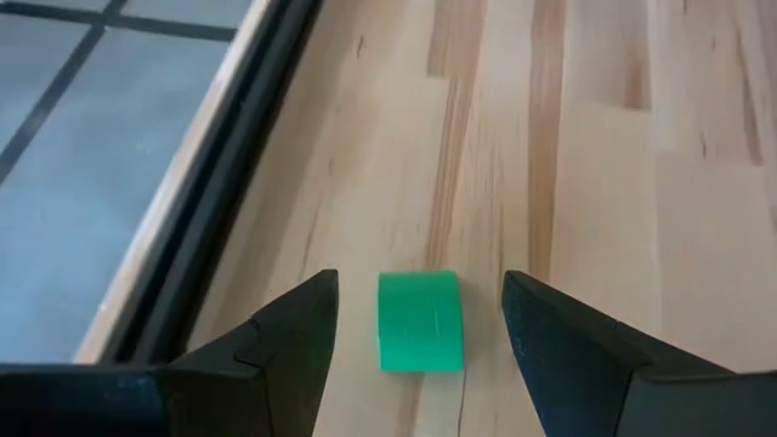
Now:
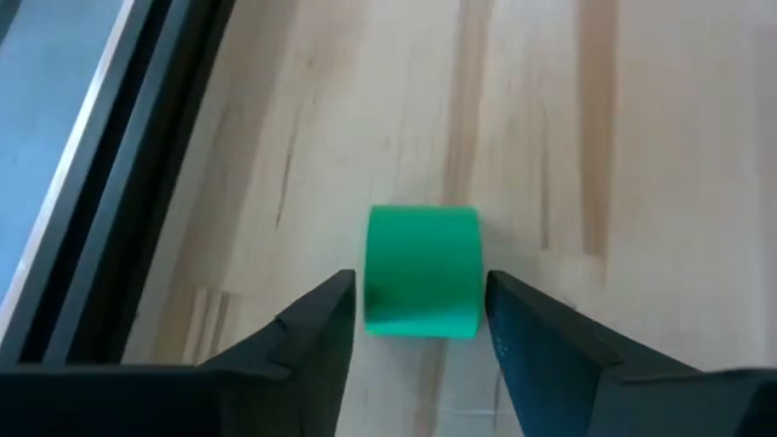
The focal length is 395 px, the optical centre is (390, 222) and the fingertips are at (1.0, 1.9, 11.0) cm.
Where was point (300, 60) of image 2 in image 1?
[323, 160]
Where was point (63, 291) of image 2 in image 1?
[143, 326]
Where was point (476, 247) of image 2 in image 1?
[458, 302]
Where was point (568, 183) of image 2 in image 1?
[519, 261]
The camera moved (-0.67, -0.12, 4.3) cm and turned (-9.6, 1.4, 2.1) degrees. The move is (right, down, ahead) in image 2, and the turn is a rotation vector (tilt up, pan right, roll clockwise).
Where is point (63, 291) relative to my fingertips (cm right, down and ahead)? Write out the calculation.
Match in image 1: (143, 326)
Lens distortion: small
Without the rotation = (143, 326) rotated by (9.6, -1.4, -2.1) degrees = (140, 268)
Disparity in x = 140 − 63 = 77 px
Pixels from centre = 140 − 390 = -250 px
Depth = (focal length × move right − pixels from centre × move ahead) / disparity = (395 × (-0.67) − (-250) × 4.3) / 77 = (-264.65 − (-1075)) / 77 = 810.35 / 77 = 10.5 cm
Right of the camera = (x − centre x) × depth / focal length = (63 − 390) × 10.5 / 395 = -8.7 cm
Down from the camera = (y − centre y) × depth / focal length = (291 − 222) × 10.5 / 395 = 1.8 cm
From the fingertips = (right, down, depth) − fingertips = (-8.7, 1.8, 10.5) − (1.0, 1.9, 11.0) = (-9.7, -0.1, -0.5) cm
Between the fingers? no
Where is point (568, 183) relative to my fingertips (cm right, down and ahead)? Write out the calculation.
Match in image 1: (519, 261)
Lens distortion: small
Without the rotation = (519, 261) rotated by (9.6, -1.4, -2.1) degrees = (508, 190)
Disparity in x = 508 − 568 = -60 px
Pixels from centre = 508 − 390 = 118 px
Depth = (focal length × move right − pixels from centre × move ahead) / disparity = (395 × (-0.67) − 118 × 4.3) / (-60) = (-264.65 − 507.4) / (-60) = -772.05 / (-60) = 12.9 cm
Right of the camera = (x − centre x) × depth / focal length = (568 − 390) × 12.9 / 395 = 5.8 cm
Down from the camera = (y − centre y) × depth / focal length = (183 − 222) × 12.9 / 395 = -1.3 cm
From the fingertips = (right, down, depth) − fingertips = (5.8, -1.3, 12.9) − (1.0, 1.9, 11.0) = (4.8, -3.2, 1.9) cm
Between the fingers? no
